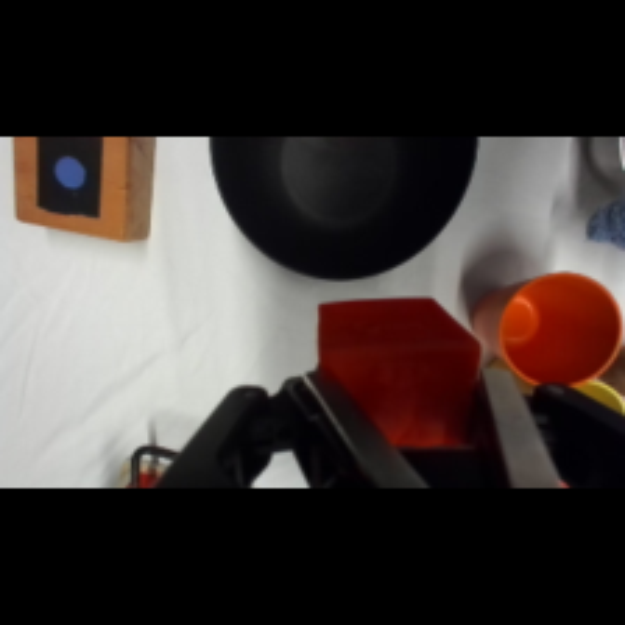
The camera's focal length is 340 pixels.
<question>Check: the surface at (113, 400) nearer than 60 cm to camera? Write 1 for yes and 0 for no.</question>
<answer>1</answer>
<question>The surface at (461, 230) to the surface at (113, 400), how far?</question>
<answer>The vector from the surface at (461, 230) to the surface at (113, 400) has a length of 37.7 cm.</answer>
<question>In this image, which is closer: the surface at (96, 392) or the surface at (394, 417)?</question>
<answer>Between the surface at (96, 392) and the surface at (394, 417), the lens is nearest to the surface at (394, 417).</answer>
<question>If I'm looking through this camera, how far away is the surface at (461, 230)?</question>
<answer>Seen from the camera, the surface at (461, 230) lies at a depth of 29.6 cm.</answer>
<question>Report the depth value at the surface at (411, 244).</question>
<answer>The surface at (411, 244) appears at a camera distance of 24.8 cm.</answer>
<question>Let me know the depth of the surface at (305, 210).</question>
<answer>The surface at (305, 210) lies at roughly 29.2 cm from the camera.</answer>
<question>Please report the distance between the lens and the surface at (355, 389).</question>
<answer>The surface at (355, 389) lies at roughly 11.2 cm from the camera.</answer>
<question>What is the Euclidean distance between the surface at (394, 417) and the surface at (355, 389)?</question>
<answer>The 3D distance between the surface at (394, 417) and the surface at (355, 389) comes to 1.7 cm.</answer>
